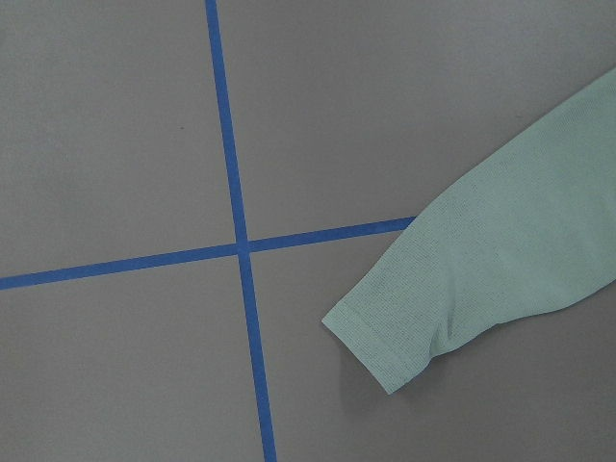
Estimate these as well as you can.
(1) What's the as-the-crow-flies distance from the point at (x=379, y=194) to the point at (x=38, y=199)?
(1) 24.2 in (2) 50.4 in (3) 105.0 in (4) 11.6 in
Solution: (4)
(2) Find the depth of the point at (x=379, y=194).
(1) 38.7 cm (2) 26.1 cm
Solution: (1)
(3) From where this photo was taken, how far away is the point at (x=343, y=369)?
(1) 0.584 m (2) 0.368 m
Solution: (2)
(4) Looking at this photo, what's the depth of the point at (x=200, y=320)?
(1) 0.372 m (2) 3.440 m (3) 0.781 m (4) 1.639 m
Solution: (1)
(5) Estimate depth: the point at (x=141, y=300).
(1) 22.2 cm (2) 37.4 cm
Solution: (2)
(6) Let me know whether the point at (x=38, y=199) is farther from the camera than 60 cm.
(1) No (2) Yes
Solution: (1)
